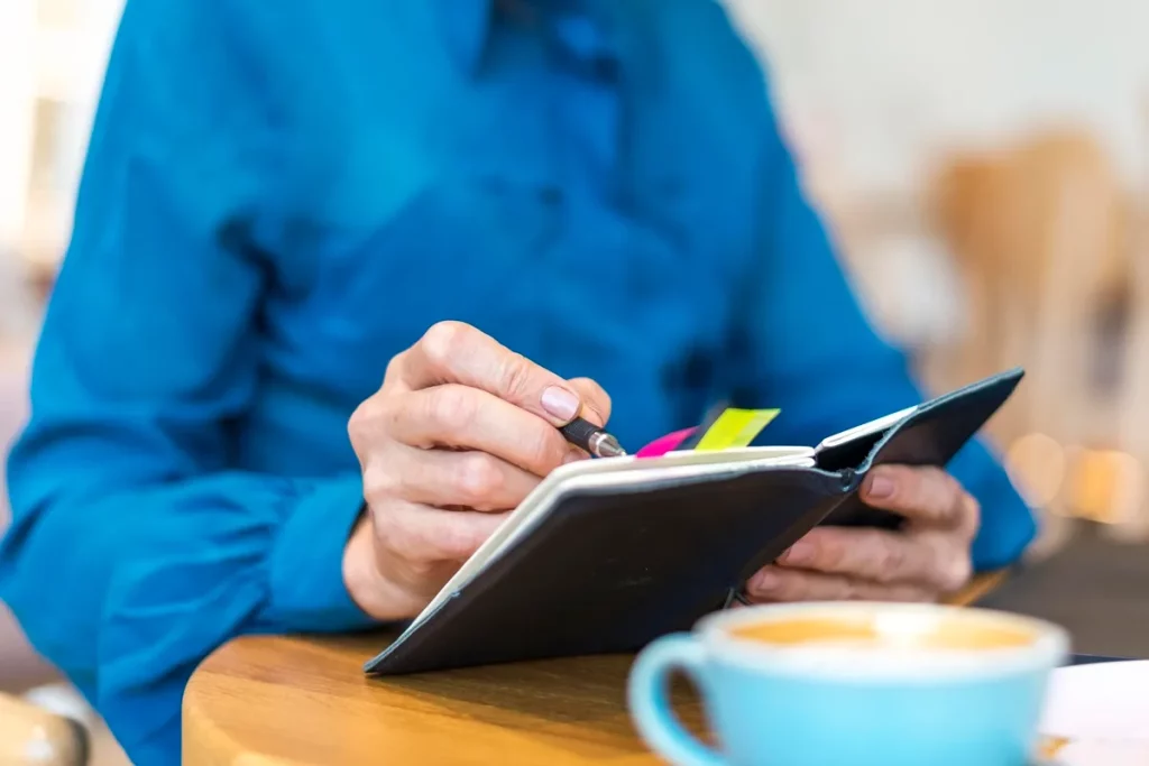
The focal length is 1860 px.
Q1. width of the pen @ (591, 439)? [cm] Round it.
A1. About 1 centimetre across.

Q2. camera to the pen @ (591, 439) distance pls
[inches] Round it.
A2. The depth is 29 inches.

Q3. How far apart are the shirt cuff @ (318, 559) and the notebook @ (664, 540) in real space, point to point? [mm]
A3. The distance is about 201 millimetres.

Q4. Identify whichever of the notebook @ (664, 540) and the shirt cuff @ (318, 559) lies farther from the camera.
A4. Looks like the shirt cuff.

